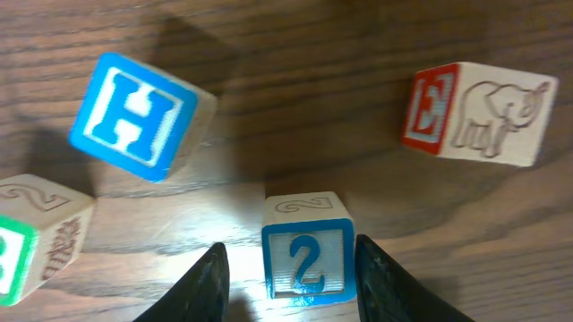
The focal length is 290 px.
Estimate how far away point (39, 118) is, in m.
0.113
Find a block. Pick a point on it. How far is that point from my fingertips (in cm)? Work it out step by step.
Where the fingertips would meet: at (283, 266), depth ≈ 9.5 cm
Block: at (480, 107), depth ≈ 8.7 cm
Ahead = object depth - fingertip depth = 8.7 - 9.5 = -0.8 cm
Right of the fingertips ≈ 6.0 cm
Down from the fingertips ≈ -5.0 cm
Straight-line distance = √(ahead² + right² + down²) = √((-0.8)² + 6.0² + (-5.0)²) = 7.9 cm
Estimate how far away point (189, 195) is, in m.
0.120
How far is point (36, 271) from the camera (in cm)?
9.7
